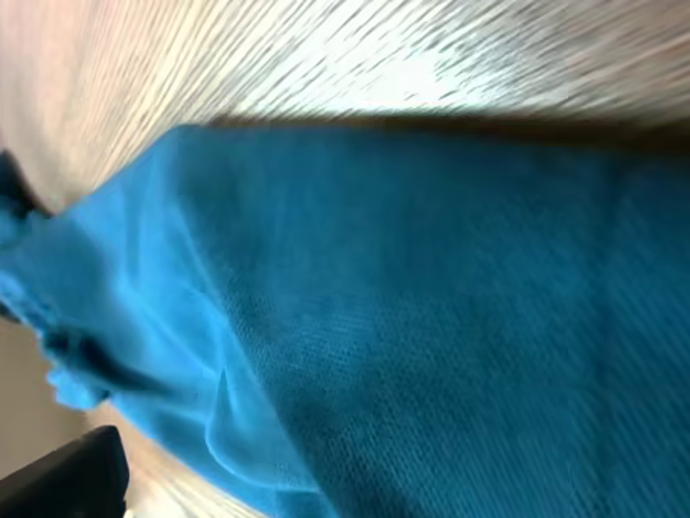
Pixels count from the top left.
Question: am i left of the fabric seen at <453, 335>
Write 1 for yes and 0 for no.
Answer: 1

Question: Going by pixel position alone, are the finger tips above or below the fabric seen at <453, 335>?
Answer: below

